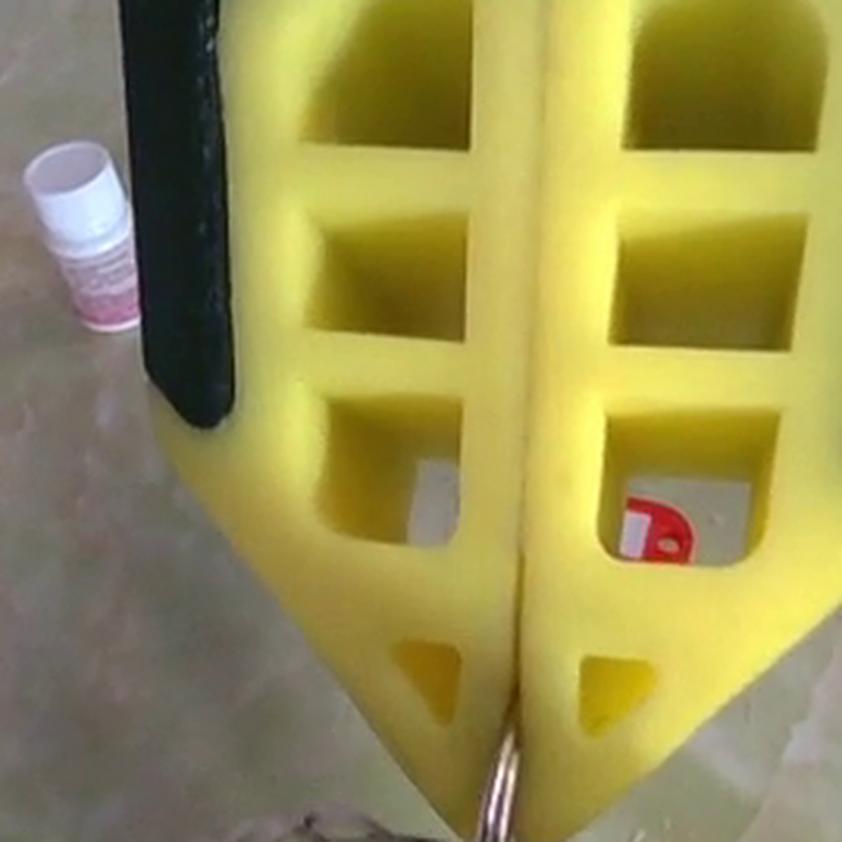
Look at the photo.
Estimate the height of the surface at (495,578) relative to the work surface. 18.5 centimeters.
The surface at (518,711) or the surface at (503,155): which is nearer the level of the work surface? The surface at (518,711).
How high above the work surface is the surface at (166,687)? 0.0 centimeters.
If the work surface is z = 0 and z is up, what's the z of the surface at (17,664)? 0.0 centimeters.
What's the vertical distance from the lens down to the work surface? 24.8 centimeters.
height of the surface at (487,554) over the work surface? 18.6 centimeters.
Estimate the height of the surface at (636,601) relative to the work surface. 18.4 centimeters.
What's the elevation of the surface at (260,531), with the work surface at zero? 18.6 centimeters.
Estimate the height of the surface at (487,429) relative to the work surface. 19.3 centimeters.
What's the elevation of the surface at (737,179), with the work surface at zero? 20.5 centimeters.
